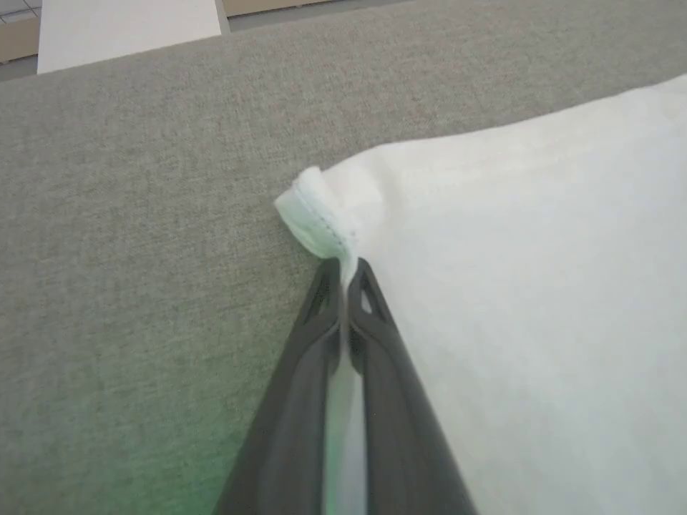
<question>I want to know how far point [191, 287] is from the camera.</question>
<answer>0.089 m.</answer>
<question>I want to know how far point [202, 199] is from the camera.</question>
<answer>0.101 m.</answer>
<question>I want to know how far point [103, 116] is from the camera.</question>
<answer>0.111 m.</answer>
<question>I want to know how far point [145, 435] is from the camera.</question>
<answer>0.077 m.</answer>
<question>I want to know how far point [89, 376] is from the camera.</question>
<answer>0.080 m.</answer>
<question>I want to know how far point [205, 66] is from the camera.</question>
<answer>0.121 m.</answer>
